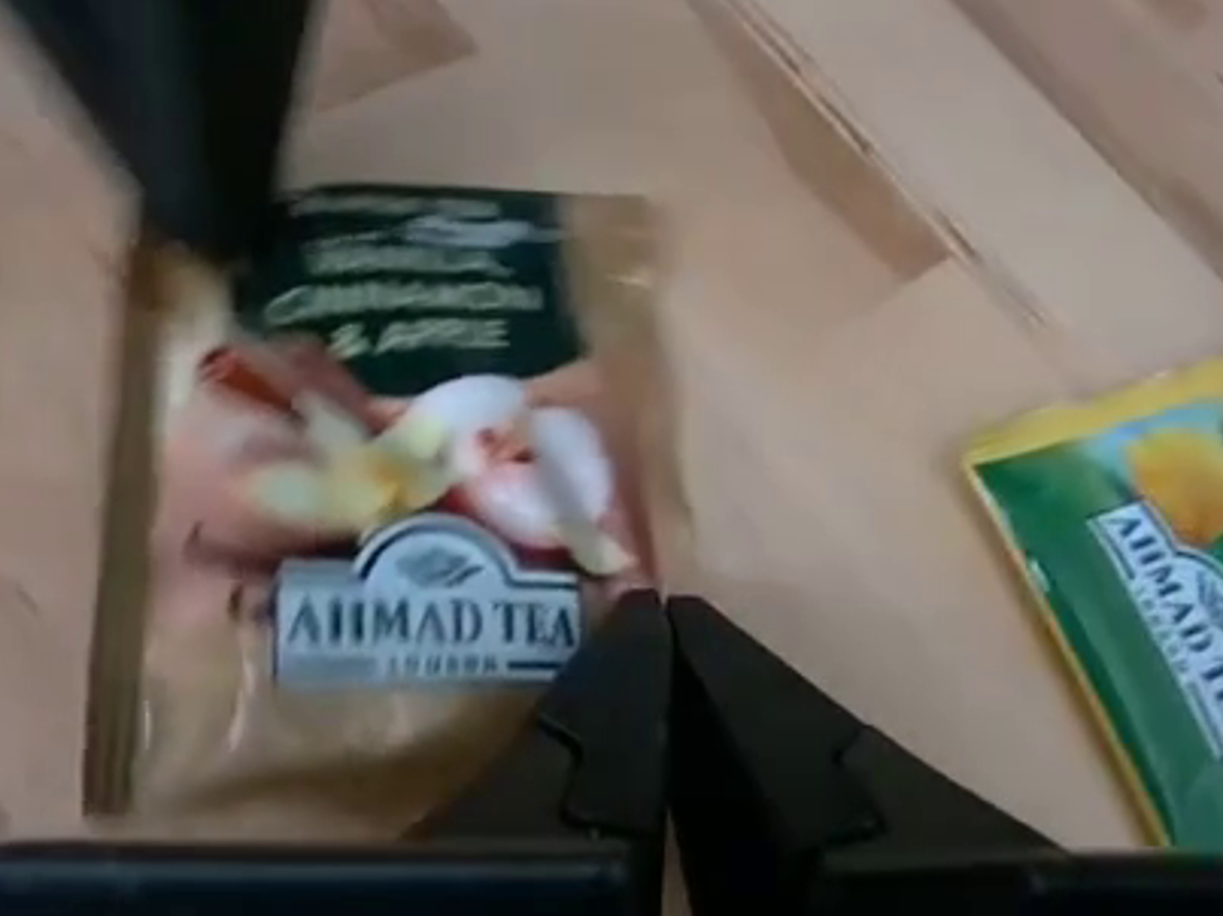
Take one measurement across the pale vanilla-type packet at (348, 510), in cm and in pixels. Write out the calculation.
Real size ≈ 5.4 cm
Edge pixels: (112, 497), (657, 529)
Size in pixels = √((657 − 112)² + (529 − 497)²) = 546 px
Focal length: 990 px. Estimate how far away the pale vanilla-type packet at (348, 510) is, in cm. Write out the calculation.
Depth = focal length × real size ÷ size in pixels = 990 × 5.4 ÷ 546 = 9.8 cm
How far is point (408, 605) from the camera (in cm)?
9.1
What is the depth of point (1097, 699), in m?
0.114
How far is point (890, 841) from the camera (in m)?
0.058
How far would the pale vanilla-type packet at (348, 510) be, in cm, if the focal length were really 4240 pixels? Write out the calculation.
Depth = focal length × real size ÷ size in pixels = 4240 × 5.4 ÷ 546 = 41.9 cm
